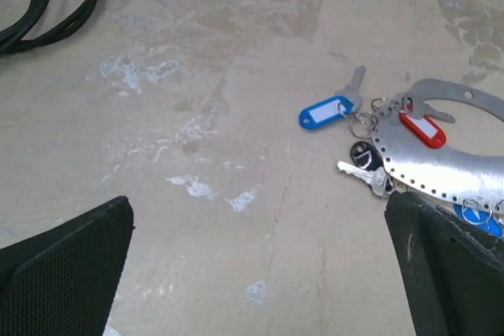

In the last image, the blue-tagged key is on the right.
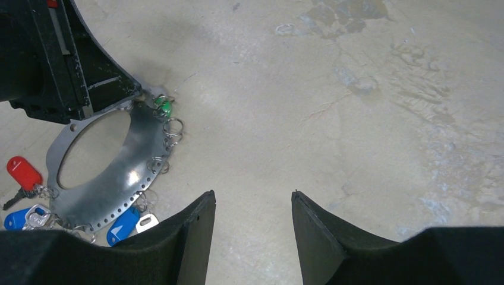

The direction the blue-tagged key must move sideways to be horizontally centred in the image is right.
